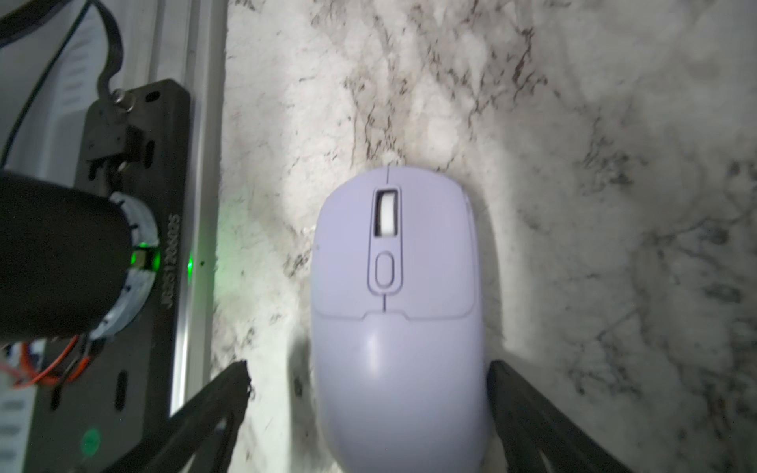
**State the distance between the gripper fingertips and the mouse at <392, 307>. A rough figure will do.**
3cm.

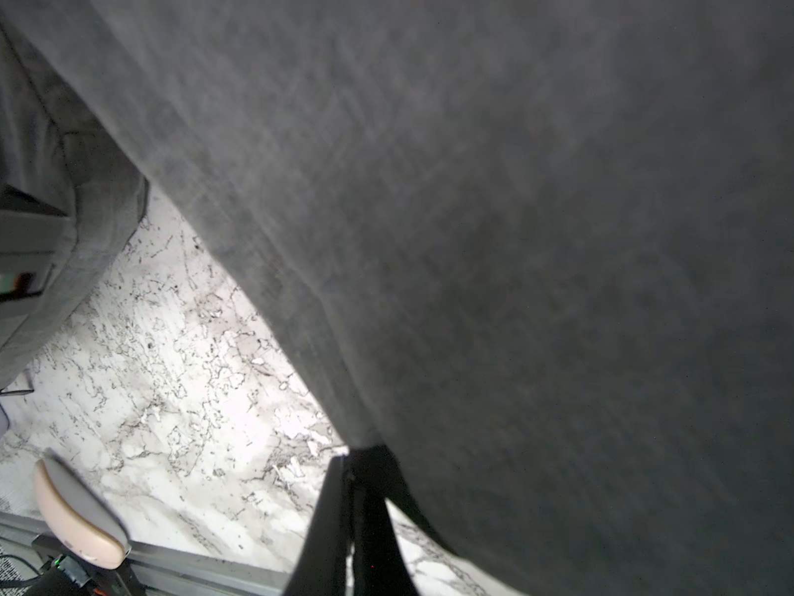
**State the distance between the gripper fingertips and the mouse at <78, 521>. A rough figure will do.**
31cm.

